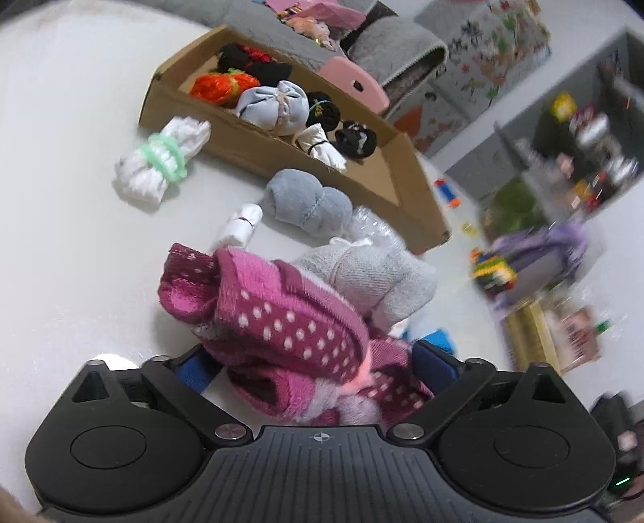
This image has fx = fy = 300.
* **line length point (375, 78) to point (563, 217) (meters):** 0.827
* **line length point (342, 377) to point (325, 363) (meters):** 0.013
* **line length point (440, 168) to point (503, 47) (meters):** 0.775
